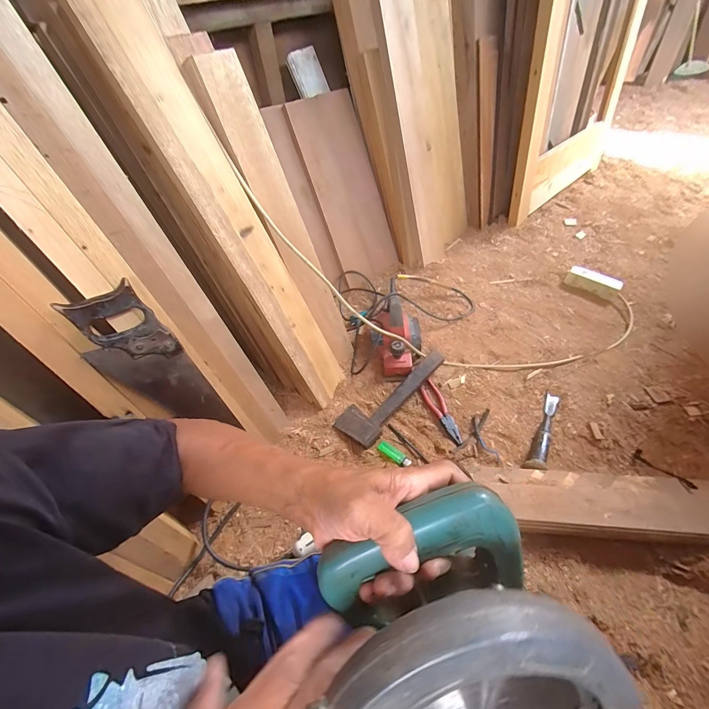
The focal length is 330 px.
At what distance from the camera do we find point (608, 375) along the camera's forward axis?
88.8cm

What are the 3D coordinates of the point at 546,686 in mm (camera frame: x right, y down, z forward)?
(128, 222, 218)

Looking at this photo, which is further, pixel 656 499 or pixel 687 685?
pixel 656 499

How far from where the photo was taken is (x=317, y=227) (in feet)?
3.456

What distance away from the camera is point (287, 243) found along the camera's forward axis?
2.370 feet

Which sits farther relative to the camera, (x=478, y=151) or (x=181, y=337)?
(x=478, y=151)

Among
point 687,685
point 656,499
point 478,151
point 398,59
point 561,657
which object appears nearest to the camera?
point 561,657

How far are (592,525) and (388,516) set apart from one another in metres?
0.618

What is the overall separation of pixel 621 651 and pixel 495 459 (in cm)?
35.0

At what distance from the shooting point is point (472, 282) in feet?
3.812

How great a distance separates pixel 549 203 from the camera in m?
1.488

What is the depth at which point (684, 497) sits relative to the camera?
63.1 centimetres

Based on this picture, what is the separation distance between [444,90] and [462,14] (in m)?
0.249

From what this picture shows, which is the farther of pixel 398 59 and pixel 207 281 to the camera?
pixel 398 59

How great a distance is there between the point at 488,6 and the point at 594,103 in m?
0.894

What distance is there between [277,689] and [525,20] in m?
1.755

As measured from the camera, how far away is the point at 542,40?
3.434ft

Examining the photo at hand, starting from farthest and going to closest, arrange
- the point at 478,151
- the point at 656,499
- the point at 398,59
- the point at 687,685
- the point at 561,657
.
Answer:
the point at 478,151 > the point at 398,59 > the point at 656,499 > the point at 687,685 > the point at 561,657

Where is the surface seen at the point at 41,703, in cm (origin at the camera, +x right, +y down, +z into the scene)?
(-16.7, 18.7, 17.4)

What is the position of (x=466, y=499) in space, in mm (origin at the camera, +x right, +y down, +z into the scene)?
(87, 112, 253)

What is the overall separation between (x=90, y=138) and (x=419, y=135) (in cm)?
94.5

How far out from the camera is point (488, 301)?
1097mm

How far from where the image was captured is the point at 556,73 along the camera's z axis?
119.6cm
